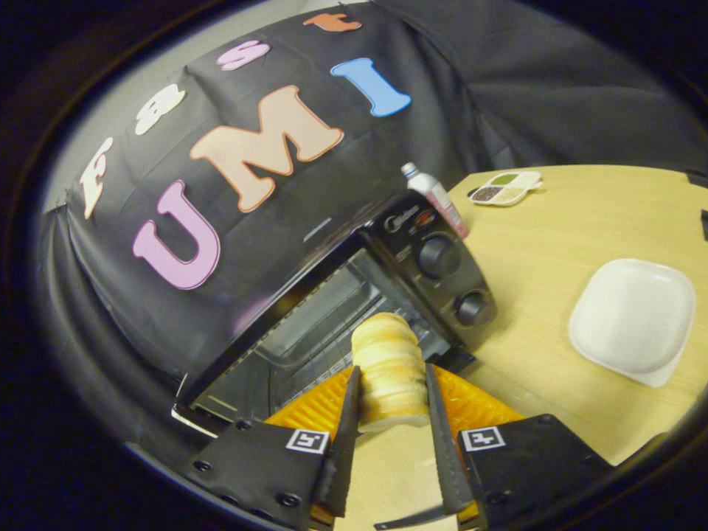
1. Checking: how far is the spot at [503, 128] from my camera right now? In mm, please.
629 millimetres
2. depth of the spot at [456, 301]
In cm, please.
18.8 centimetres
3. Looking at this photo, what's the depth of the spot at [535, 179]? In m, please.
0.394 metres
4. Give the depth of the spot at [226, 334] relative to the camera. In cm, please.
64.7 centimetres
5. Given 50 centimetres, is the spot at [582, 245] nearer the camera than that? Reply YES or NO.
YES
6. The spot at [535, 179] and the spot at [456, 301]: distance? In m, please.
0.454 metres
